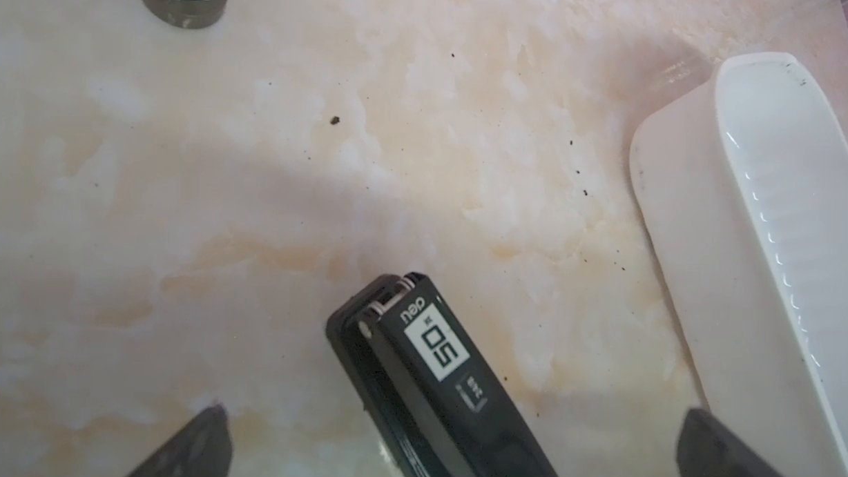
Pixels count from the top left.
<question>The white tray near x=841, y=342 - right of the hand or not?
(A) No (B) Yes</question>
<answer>(B)</answer>
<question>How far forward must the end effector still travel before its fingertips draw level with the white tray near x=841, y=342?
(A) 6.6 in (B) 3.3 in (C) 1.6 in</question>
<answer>(A)</answer>
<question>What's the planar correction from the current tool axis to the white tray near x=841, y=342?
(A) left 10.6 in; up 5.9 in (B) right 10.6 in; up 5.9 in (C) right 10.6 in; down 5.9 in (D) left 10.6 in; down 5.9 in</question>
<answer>(C)</answer>
